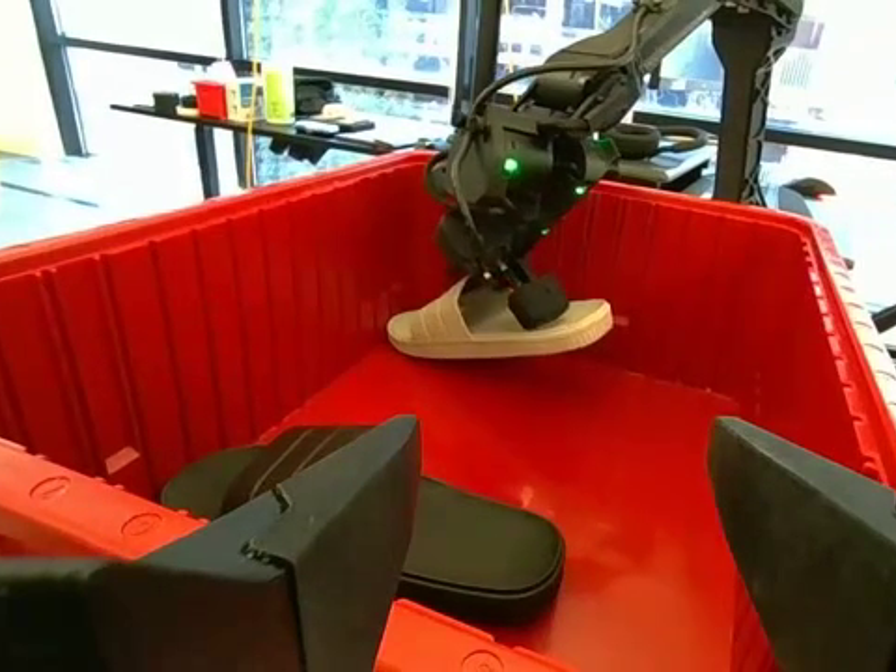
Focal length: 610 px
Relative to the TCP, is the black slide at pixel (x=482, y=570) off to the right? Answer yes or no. No.
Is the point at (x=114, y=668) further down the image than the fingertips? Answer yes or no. Yes.
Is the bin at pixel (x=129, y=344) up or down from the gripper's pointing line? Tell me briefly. Move the gripper down.
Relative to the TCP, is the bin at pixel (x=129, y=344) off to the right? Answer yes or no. No.
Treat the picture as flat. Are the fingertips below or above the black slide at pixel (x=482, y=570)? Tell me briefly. The fingertips appear above the black slide at pixel (x=482, y=570) in the picture.
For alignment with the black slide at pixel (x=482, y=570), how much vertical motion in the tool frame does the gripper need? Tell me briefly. A correction of 19.3 centimetres down.
